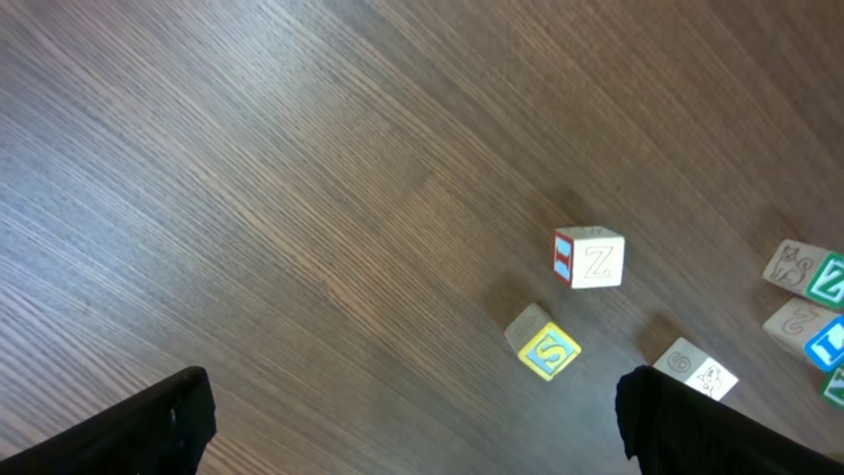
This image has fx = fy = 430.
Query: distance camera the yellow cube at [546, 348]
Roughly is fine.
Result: 255mm
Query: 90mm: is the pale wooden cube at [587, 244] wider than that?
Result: no
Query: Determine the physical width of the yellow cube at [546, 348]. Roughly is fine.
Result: 40mm
